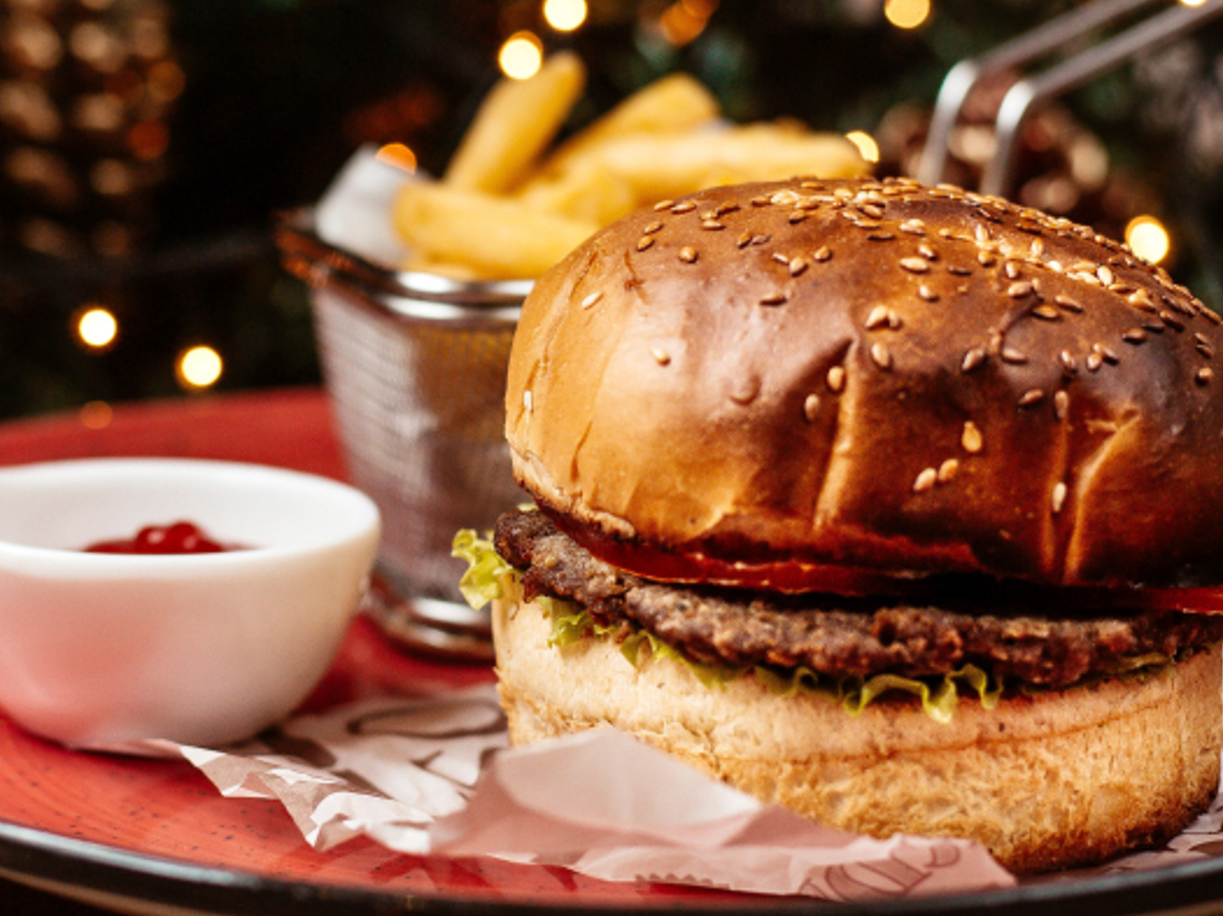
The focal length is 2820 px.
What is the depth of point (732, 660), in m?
0.386
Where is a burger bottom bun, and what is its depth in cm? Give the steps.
Position in the image: (898, 747)
Edges: (499, 691), (1212, 788)
Size in pixels = √((1212 - 499)² + (788 - 691)²) = 720 px
Physical size ≈ 9.9 cm
Depth = focal length · physical size / size in pixels = 2820 · 9.9 / 720 = 38.8 cm
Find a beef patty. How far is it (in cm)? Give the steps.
Position in the image: (849, 621)
Edges: (499, 551), (1212, 642)
Size in pixels = √((1212 - 499)² + (642 - 551)²) = 719 px
Physical size ≈ 9.8 cm
Depth = focal length · physical size / size in pixels = 2820 · 9.8 / 719 = 38.4 cm
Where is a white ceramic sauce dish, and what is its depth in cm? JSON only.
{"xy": [122, 604], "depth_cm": 41.7}
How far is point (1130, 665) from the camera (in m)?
0.390
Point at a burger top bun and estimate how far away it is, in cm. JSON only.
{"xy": [900, 397], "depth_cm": 37.7}
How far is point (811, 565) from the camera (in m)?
0.383
